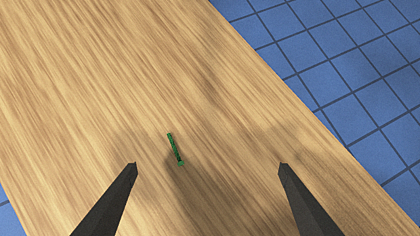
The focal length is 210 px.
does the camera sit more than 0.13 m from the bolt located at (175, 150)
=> Yes.
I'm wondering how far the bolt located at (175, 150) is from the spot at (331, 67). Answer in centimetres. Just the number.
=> 20.3
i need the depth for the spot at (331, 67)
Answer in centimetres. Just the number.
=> 25.1
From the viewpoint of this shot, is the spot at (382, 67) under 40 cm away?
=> Yes.
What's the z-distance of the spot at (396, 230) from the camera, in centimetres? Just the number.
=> 19.8
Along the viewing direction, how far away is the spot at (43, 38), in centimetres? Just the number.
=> 22.8
